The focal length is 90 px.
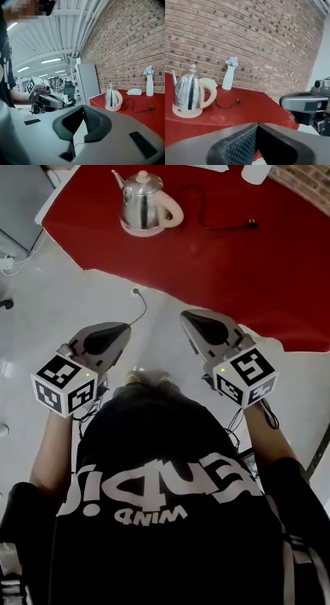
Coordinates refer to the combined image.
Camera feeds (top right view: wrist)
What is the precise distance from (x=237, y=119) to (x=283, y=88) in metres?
1.017

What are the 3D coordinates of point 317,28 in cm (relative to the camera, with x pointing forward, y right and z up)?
(121.8, 129.2, 100.5)

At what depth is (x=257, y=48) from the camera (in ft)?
3.260

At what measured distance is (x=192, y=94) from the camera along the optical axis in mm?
380

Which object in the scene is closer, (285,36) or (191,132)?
(191,132)

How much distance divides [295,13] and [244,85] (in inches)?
49.91

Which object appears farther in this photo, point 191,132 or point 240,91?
point 240,91

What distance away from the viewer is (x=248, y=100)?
2.693 ft

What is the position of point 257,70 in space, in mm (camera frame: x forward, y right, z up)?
(1082, 119, 142)

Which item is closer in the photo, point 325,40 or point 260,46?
point 260,46

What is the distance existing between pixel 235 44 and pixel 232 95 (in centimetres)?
52.4

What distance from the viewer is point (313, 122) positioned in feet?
0.625

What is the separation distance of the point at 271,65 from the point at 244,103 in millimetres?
638

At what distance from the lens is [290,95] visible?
0.189 meters

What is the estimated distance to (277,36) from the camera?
3.362 ft

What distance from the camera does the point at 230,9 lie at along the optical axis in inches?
30.14

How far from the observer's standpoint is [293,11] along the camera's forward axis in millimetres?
977

